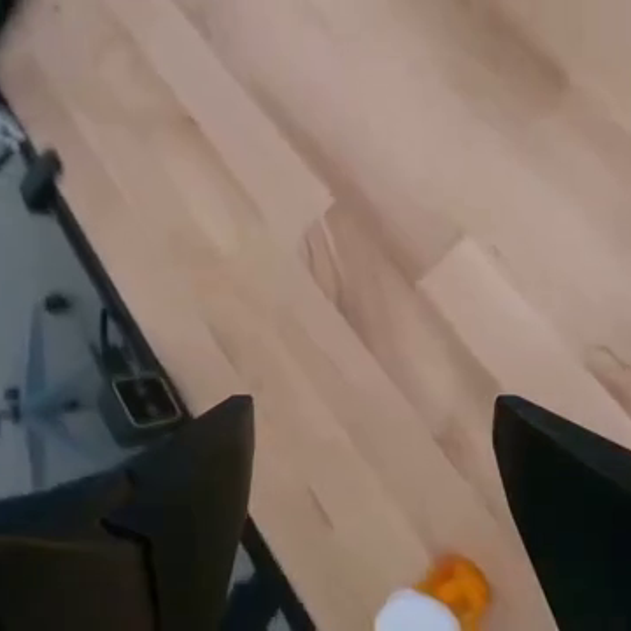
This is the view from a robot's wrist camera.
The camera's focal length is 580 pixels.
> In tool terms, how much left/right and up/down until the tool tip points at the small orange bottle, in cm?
right by 5.9, down by 19.1
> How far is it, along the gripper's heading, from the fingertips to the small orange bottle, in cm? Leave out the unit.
14.6
